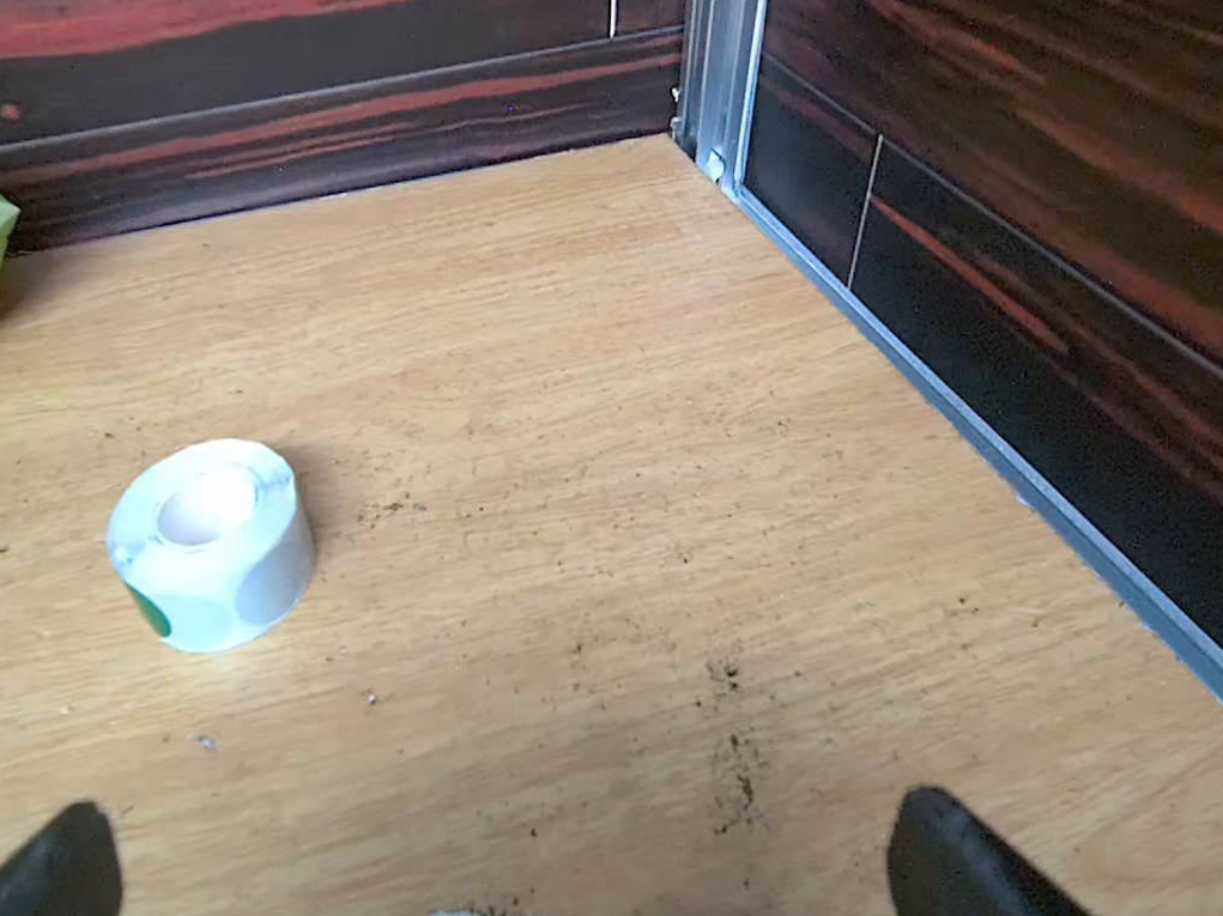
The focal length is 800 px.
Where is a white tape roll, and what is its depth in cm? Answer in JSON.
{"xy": [204, 539], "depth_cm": 23.2}
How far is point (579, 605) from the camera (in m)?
0.23
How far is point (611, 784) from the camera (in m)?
0.20
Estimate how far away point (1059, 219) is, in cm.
28.4
